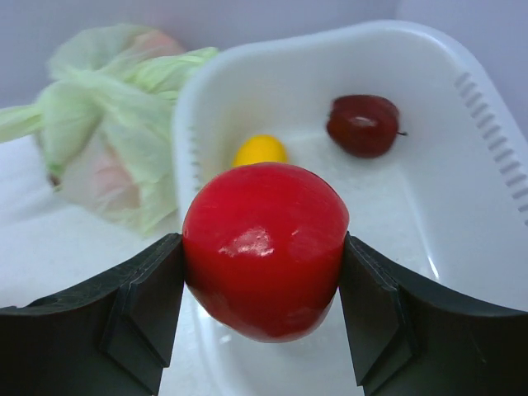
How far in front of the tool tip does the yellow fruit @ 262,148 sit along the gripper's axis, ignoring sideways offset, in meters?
0.200m

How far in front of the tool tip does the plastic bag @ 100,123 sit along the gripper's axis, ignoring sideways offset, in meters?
0.205m

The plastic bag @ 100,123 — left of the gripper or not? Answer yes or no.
Yes

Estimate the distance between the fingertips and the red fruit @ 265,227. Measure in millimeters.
33mm

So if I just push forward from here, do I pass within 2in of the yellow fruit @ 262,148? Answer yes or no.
No

